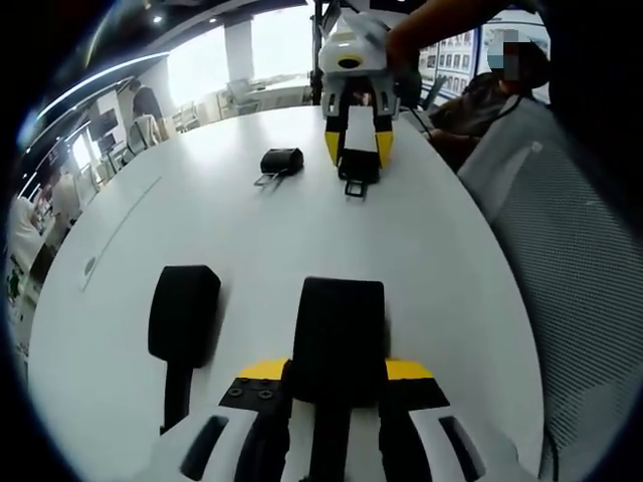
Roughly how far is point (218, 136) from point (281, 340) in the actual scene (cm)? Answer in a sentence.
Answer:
From point (218, 136) to point (281, 340) it is 57.9 centimeters.
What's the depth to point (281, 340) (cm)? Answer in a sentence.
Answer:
Relative to the camera, point (281, 340) sits at a depth of 13.3 centimeters.
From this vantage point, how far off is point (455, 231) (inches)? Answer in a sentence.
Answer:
Seen from the camera, point (455, 231) lies at a depth of 7.6 inches.
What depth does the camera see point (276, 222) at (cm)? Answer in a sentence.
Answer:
Point (276, 222) appears at a camera distance of 20.7 centimeters.
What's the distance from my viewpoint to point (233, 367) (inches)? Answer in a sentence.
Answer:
Point (233, 367) sits 4.7 inches from the camera.
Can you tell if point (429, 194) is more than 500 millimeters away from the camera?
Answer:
No.
